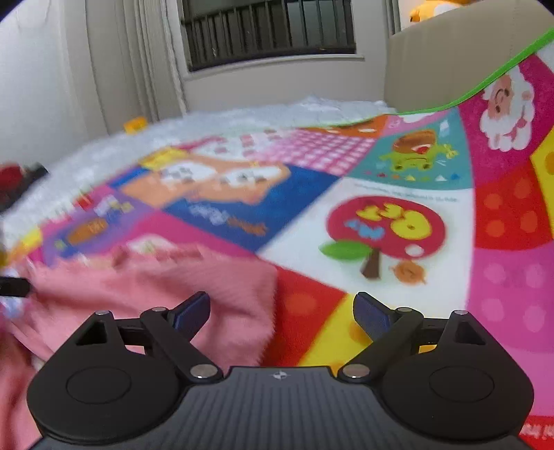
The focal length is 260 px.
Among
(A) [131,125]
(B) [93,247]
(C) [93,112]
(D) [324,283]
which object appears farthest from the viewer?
(C) [93,112]

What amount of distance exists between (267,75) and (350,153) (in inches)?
67.02

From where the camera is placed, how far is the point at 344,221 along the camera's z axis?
0.27 metres

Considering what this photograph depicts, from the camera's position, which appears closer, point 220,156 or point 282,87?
point 220,156

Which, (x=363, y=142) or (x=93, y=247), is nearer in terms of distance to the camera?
(x=93, y=247)

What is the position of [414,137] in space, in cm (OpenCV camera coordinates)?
(24.2, -17.5, 39.5)

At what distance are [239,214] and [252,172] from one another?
0.413ft

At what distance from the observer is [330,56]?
1.54 m

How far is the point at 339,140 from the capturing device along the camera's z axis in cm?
48.5

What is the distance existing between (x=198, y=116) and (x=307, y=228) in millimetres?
1050

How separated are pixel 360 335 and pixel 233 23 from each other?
7.658ft

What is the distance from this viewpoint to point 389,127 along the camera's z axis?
477 mm

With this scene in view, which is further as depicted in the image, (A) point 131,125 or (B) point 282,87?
(B) point 282,87

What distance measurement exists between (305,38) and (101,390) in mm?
2218

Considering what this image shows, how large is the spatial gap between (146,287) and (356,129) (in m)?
0.54

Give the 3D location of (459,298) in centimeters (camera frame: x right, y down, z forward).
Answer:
(14.1, 5.0, 16.1)

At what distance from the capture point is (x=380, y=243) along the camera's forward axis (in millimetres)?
229

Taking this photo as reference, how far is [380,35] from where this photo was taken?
51.64 inches

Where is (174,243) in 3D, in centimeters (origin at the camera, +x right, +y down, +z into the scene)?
(-11.8, 1.0, 27.3)

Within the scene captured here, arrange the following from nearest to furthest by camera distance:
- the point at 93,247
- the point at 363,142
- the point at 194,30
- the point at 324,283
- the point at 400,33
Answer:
1. the point at 324,283
2. the point at 93,247
3. the point at 363,142
4. the point at 400,33
5. the point at 194,30

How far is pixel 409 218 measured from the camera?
0.825ft

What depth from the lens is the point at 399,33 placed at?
2.067 ft

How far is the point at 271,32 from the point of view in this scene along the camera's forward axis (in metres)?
1.58
